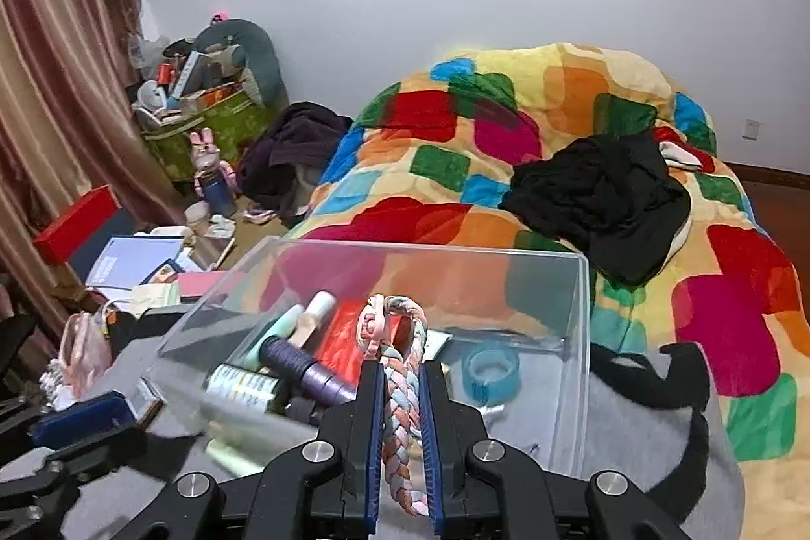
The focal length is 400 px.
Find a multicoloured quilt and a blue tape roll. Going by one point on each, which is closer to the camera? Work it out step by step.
Multicoloured quilt: at (422, 167), depth ≈ 69.0 cm
Blue tape roll: at (491, 367), depth ≈ 25.0 cm
Depths: 25.0 < 69.0
Answer: blue tape roll
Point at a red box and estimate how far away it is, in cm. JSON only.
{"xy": [87, 215], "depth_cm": 90.2}
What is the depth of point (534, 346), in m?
0.28
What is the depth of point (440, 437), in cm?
8.4
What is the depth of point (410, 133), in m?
0.76
